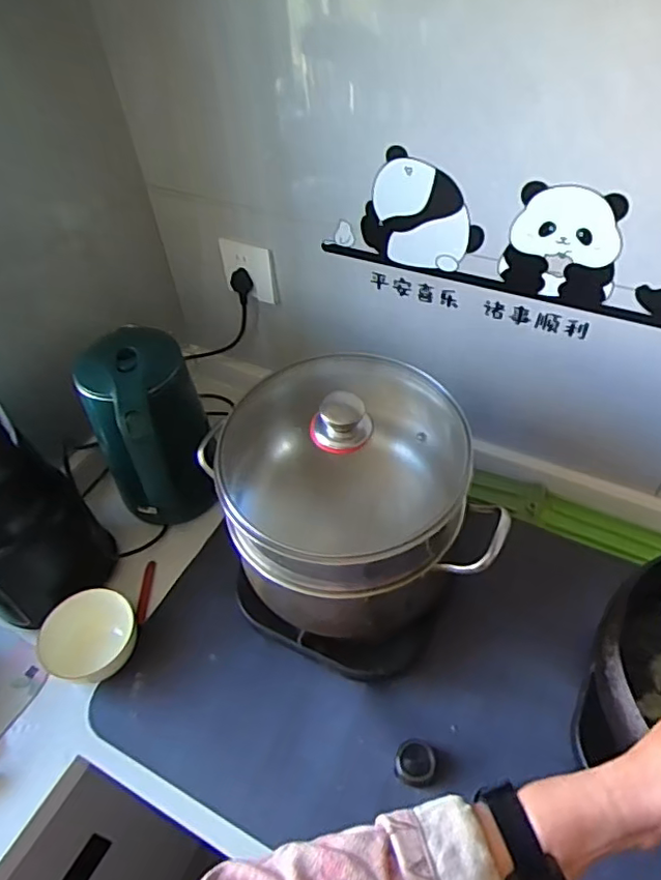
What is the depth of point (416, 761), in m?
0.616
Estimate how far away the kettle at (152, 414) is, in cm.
80.2
